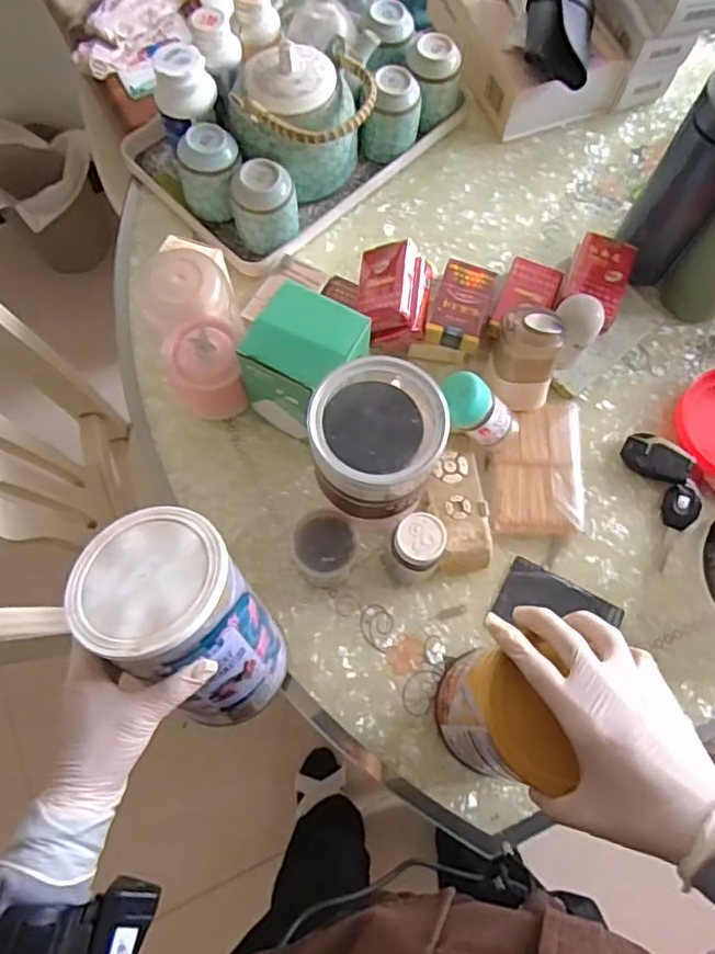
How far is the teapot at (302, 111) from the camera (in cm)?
65.9
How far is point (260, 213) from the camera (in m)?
0.61
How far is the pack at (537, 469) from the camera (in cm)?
59.6
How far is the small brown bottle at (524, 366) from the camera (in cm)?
57.7
